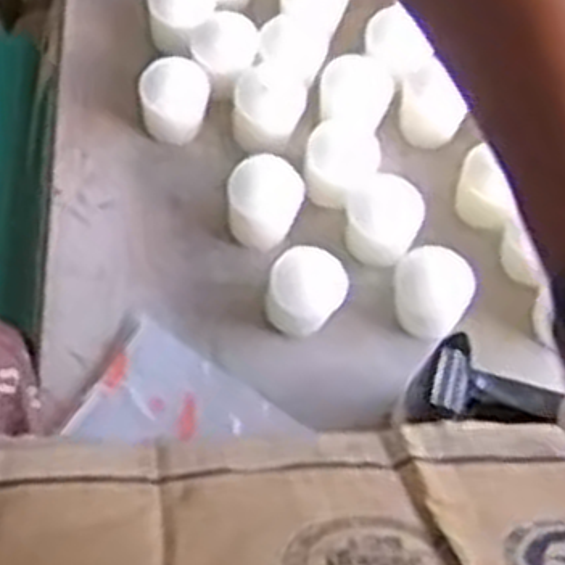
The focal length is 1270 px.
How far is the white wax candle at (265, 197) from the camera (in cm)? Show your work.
Edges: (265, 153), (265, 251)
Real size ~ 5.4 cm
Size in pixels = 251 - 153 = 98 px
Depth = focal length * real size / size in pixels = 1270 * 5.4 / 98 = 70.0 cm
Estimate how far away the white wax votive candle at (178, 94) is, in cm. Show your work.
Edges: (174, 55), (174, 145)
Real size ~ 5.1 cm
Size in pixels = 145 - 55 = 90 px
Depth = focal length * real size / size in pixels = 1270 * 5.1 / 90 = 72.0 cm
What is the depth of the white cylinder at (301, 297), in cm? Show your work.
Edges: (303, 245), (303, 337)
Real size ~ 4.9 cm
Size in pixels = 337 - 245 = 92 px
Depth = focal length * real size / size in pixels = 1270 * 4.9 / 92 = 67.6 cm
